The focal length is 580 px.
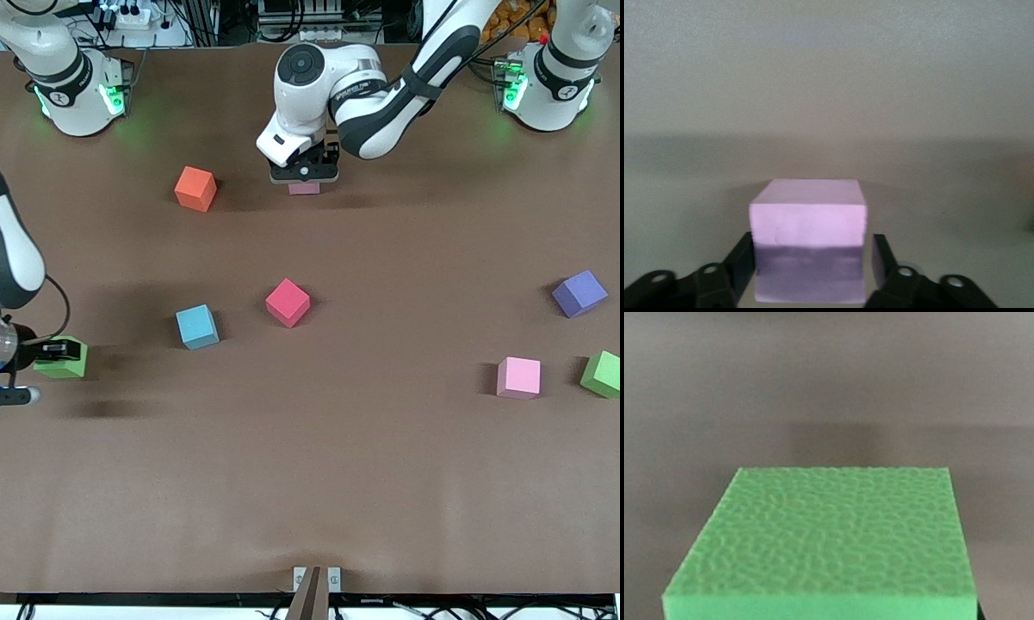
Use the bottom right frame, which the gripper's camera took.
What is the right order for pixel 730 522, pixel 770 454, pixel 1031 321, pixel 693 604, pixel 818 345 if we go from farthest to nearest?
1. pixel 770 454
2. pixel 818 345
3. pixel 1031 321
4. pixel 730 522
5. pixel 693 604

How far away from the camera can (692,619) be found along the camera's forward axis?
0.387 ft

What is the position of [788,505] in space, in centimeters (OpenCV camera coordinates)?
(-1.0, 1.0, 14.6)

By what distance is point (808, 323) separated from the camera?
21.4 centimetres

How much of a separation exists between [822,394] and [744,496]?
3.21 inches

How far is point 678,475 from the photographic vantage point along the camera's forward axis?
25.0 centimetres

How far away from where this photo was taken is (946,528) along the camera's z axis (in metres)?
0.132

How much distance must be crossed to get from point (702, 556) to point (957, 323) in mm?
126

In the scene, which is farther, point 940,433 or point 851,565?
point 940,433

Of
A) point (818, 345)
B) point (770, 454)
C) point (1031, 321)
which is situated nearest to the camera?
point (1031, 321)

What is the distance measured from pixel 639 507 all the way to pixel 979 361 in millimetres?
157

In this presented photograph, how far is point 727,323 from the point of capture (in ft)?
0.723

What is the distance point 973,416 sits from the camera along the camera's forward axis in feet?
0.702

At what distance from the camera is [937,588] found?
11.2 centimetres

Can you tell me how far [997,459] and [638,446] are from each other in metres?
0.147

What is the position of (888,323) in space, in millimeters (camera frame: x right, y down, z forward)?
(22, -53, 207)

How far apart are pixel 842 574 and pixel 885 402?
113 millimetres

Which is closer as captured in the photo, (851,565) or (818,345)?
(851,565)

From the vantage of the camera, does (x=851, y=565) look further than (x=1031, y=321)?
No

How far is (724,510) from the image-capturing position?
145mm

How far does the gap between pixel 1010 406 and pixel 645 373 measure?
0.473 feet

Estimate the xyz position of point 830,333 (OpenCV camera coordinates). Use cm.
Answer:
(0.1, -5.0, 21.3)

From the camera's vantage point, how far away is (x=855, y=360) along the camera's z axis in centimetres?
21.5
